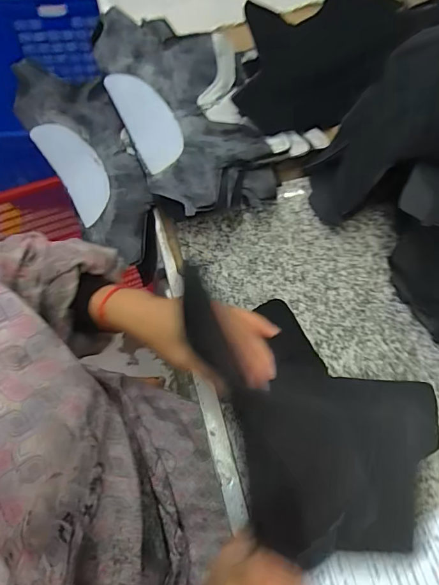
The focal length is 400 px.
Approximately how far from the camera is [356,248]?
18.80 inches

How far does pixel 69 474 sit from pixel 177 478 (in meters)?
0.21

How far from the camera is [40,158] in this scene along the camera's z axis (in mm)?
1170

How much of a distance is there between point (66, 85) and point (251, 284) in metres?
0.43

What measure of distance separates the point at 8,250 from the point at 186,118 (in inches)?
12.42

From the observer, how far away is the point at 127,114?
56.5 cm

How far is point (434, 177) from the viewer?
1.157 feet

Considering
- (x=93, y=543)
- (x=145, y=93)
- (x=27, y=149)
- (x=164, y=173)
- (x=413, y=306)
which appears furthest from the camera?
(x=27, y=149)

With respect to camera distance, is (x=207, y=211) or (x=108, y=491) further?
(x=207, y=211)

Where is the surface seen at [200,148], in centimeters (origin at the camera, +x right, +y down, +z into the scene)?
(-2.5, -18.8, 52.0)

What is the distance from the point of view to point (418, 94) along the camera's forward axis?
1.327 ft

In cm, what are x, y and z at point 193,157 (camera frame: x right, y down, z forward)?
(-3.3, -17.4, 51.2)

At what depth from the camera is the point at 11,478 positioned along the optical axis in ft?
0.79

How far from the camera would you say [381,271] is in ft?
1.52

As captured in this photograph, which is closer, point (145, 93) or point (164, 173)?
point (164, 173)

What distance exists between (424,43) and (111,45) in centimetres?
40.8

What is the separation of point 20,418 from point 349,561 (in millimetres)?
307

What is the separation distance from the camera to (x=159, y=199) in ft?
1.74

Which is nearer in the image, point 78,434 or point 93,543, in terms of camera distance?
point 78,434

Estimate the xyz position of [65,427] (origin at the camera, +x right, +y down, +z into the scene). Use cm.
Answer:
(-10.9, 9.6, 28.4)

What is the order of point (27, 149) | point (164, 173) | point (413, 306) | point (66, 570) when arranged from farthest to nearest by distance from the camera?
point (27, 149)
point (164, 173)
point (413, 306)
point (66, 570)

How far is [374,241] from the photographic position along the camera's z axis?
0.48 metres

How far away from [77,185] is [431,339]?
19.66 inches
